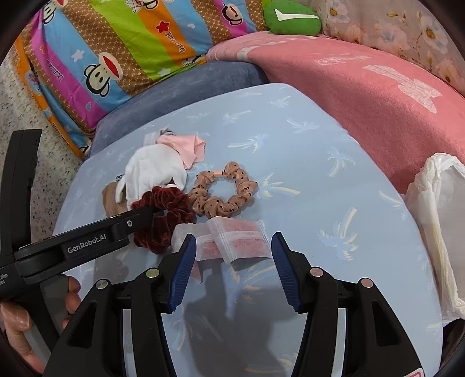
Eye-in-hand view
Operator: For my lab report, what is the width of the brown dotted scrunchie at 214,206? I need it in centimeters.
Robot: 7.2 centimeters
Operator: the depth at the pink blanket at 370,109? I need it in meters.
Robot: 0.267 meters
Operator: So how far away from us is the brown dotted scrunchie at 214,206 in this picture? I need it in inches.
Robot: 7.1 inches
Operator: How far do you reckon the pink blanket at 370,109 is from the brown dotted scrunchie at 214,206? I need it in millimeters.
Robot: 377 millimeters
